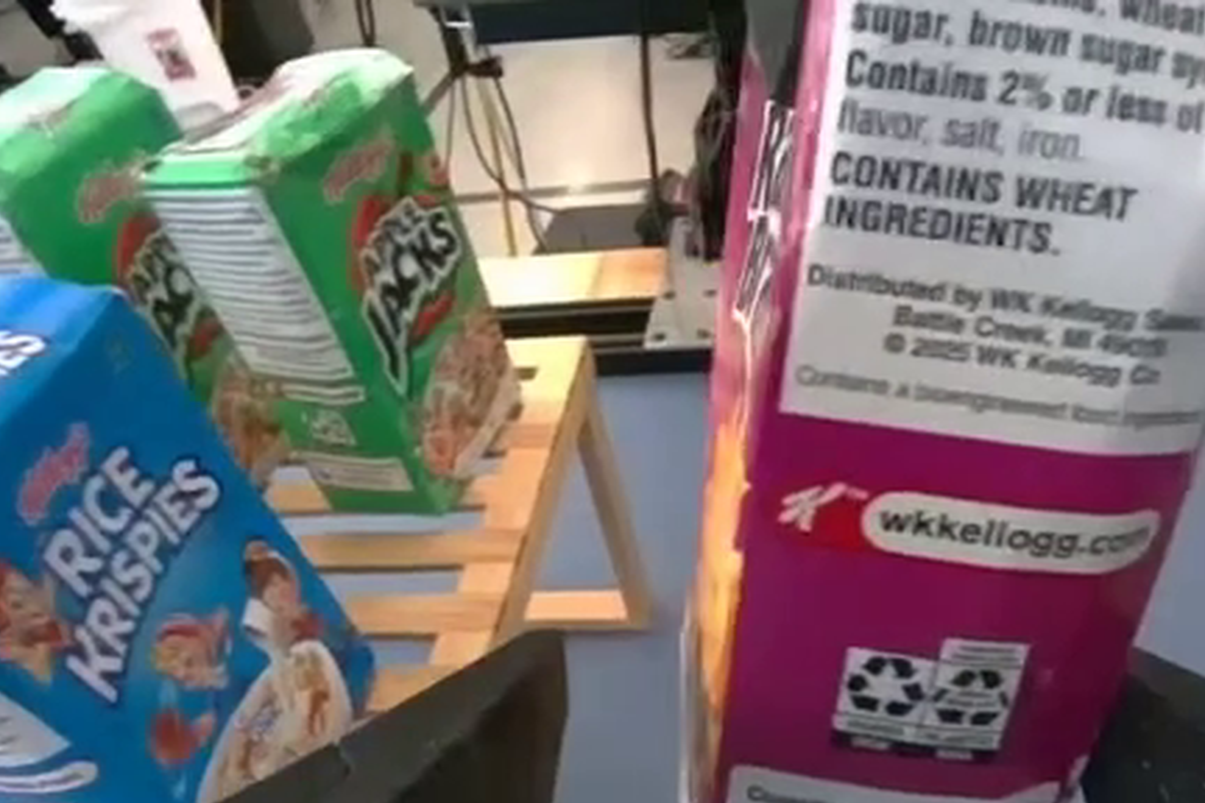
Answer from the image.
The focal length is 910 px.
**Which way should the green cereal box at x=299, y=193 slide to reach the farther side edge of the photo, right or left? Answer in JSON.**
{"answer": "right"}

**Going by the picture, should the blue box at x=101, y=656 be shifted left or right to make it less off-centre? Answer in JSON.**
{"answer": "right"}

